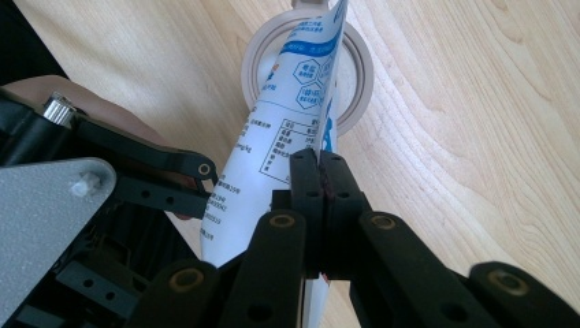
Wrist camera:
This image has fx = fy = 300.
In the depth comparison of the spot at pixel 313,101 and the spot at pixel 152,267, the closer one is the spot at pixel 313,101.
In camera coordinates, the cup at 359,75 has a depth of 17.7 centimeters.
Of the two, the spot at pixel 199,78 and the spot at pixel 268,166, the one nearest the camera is the spot at pixel 268,166.
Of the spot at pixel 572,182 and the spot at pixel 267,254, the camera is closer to the spot at pixel 267,254.
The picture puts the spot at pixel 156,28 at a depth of 25.0 centimeters.
